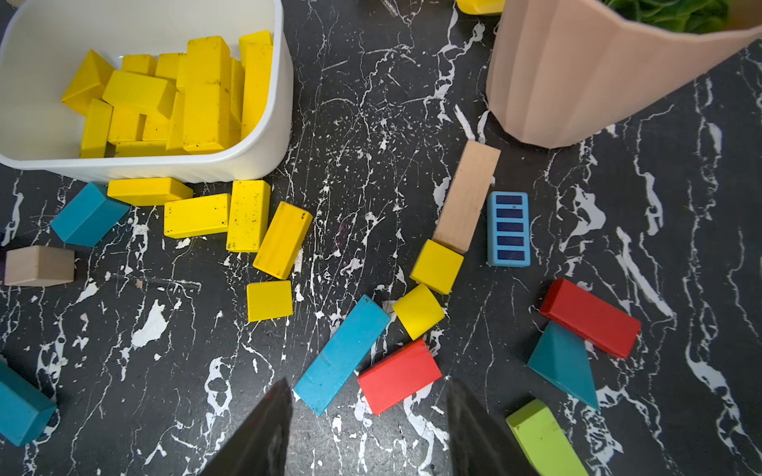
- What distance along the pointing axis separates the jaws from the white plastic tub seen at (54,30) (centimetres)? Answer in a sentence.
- Counting only the direction the gripper points, the white plastic tub seen at (54,30) is ahead of the jaw tips by 22.9 centimetres.
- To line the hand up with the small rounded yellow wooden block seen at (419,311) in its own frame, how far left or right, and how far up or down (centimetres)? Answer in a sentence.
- It's 3.6 centimetres to the right and 4.6 centimetres down in the gripper's frame.
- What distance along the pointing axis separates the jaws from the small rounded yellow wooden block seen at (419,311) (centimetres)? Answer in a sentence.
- Counting only the direction the gripper points, the small rounded yellow wooden block seen at (419,311) is ahead of the jaw tips by 9.6 centimetres.
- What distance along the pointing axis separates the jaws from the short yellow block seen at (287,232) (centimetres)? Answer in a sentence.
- Counting only the direction the gripper points, the short yellow block seen at (287,232) is ahead of the jaw tips by 14.8 centimetres.
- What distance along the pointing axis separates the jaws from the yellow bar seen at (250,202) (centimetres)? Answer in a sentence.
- Counting only the direction the gripper points, the yellow bar seen at (250,202) is ahead of the jaw tips by 16.5 centimetres.
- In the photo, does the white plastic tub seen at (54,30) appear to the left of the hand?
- yes
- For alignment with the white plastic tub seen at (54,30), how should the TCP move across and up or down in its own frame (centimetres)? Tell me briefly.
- Shift 28.6 centimetres to the left and 13.9 centimetres up.
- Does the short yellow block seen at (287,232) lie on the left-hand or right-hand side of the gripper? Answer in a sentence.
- Measured against the claw, the short yellow block seen at (287,232) lies left.
